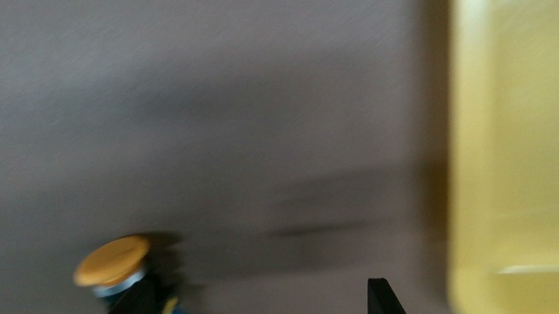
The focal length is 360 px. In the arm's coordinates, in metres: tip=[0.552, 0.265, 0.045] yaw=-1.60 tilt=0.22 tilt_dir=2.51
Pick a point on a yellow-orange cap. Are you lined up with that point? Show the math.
Yellow-orange cap: pixel (113, 262)
Going straight down, the gripper lands at: (276, 232)
Offset right in the image ≈ -0.088 m
Offset up in the image ≈ -0.010 m
Image right, in the arm's axes = (cos(yaw), sin(yaw)) = (cos(-1.60), sin(-1.60)) = (-0.029, -1.000)
Image up, in the arm's axes = (-sin(yaw), cos(yaw)) = (1.000, -0.029)
Move = offset right × image right + offset up × image up = -0.088 × (-0.029, -1.000) + (-0.010) × (1.000, -0.029) = (-0.007, 0.088) m
New position = tip + move = (0.552, 0.265) + (-0.007, 0.088) = (0.545, 0.353) m
Length of the move = √((-0.007)² + 0.088²) = 0.088 m
Lined up (within 0.02 m)? 0.088 ≥ 0.02, so no
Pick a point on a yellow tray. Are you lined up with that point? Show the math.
Yellow tray: pixel (517, 5)
Going straight down, the gripper lands at: (276, 232)
Offset right in the image ≈ 0.112 m
Offset up in the image ≈ 0.121 m
Image right, in the arm's axes = (cos(yaw), sin(yaw)) = (cos(-1.60), sin(-1.60)) = (-0.029, -1.000)
Image up, in the arm's axes = (-sin(yaw), cos(yaw)) = (1.000, -0.029)
Move = offset right × image right + offset up × image up = 0.112 × (-0.029, -1.000) + 0.121 × (1.000, -0.029) = (0.118, -0.116) m
New position = tip + move = (0.552, 0.265) + (0.118, -0.116) = (0.670, 0.149) m
Length of the move = √(0.118² + (-0.116)²) = 0.165 m
Lined up (within 0.02 m)? 0.165 ≥ 0.02, so no
